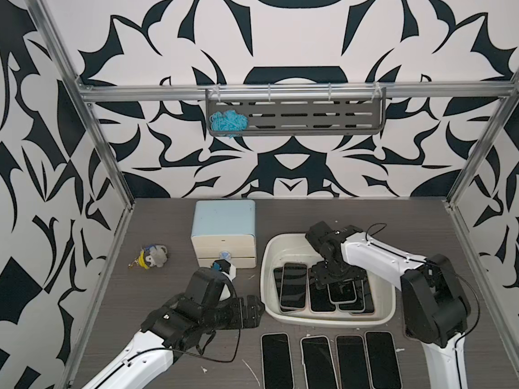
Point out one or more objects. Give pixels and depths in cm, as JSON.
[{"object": "black phone pink case", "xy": [277, 371], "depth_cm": 84.9}, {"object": "black phone white case", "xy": [351, 349], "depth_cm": 88.2}, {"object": "small plush toy keychain", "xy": [154, 256], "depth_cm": 100.9}]
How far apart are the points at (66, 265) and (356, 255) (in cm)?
76.7
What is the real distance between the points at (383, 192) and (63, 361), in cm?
112.8
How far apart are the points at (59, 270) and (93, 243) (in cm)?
14.0
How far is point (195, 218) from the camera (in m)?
0.957
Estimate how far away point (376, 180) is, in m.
1.216
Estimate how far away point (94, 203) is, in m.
1.054
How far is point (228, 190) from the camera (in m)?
1.240
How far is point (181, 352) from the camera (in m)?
0.561
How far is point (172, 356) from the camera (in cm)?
54.3
